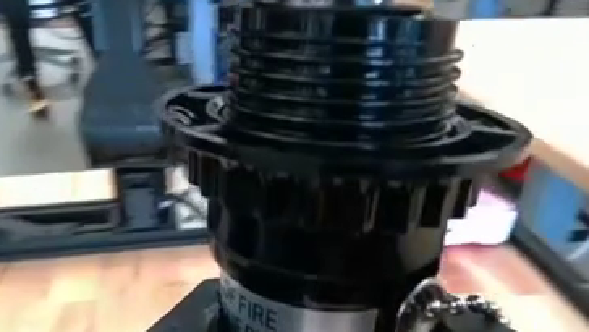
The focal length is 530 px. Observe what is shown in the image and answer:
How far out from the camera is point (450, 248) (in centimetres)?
50.7

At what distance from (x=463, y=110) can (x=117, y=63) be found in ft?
1.379

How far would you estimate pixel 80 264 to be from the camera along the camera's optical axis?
467 millimetres

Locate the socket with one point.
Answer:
[334,209]

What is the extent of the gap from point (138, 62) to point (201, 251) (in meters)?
0.184

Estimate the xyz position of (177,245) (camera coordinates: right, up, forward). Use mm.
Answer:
(-115, -77, 497)

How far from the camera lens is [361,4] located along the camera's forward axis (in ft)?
0.236

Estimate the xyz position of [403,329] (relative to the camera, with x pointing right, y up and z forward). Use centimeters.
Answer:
(1.7, -2.6, 8.3)

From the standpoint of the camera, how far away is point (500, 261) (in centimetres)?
49.0

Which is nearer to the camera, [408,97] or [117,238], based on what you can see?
[408,97]

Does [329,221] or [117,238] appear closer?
[329,221]

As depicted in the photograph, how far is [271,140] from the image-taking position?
0.073 m

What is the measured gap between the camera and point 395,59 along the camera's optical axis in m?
0.072

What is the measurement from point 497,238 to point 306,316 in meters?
0.474

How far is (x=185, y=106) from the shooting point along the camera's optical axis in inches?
3.56

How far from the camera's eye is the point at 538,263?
1.573 feet

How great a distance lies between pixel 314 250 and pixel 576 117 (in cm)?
67.1
